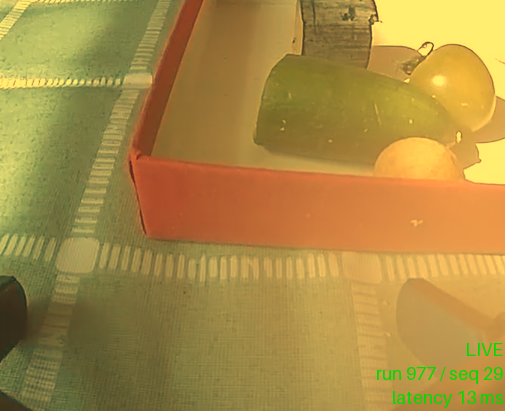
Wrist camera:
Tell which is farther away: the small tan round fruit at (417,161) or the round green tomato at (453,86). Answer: the round green tomato
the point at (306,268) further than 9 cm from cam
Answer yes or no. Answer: yes
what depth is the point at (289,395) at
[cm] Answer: 14.1 cm
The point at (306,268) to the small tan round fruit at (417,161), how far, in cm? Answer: 4.6 cm
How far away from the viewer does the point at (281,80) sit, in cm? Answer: 18.5 cm
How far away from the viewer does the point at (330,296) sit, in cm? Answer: 16.4 cm
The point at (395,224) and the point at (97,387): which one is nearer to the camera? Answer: the point at (97,387)
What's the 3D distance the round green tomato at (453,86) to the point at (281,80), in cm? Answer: 6.6 cm
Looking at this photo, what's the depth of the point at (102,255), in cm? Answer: 17.2 cm
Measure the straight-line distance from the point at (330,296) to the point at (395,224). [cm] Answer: 2.8 cm
